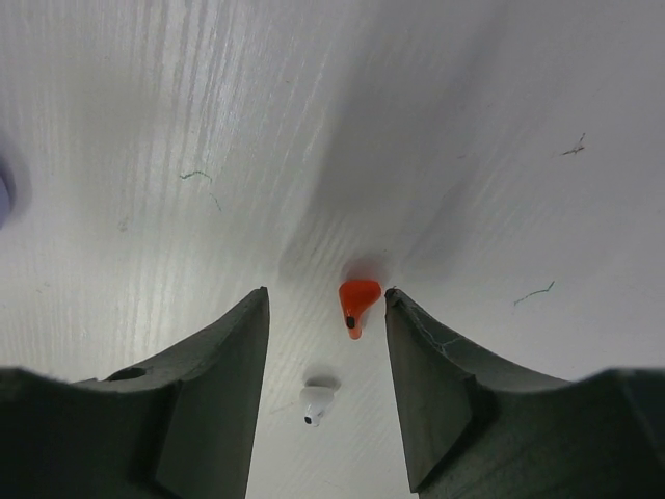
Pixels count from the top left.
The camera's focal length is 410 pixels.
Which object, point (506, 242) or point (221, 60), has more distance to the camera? point (506, 242)
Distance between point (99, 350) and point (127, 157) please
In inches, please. 4.2
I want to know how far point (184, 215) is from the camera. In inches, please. 5.8
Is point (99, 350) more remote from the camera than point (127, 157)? yes
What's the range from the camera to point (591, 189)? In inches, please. 5.3
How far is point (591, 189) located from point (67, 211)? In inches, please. 7.3
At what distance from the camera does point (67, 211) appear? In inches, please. 5.9
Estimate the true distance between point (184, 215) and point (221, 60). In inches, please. 2.2
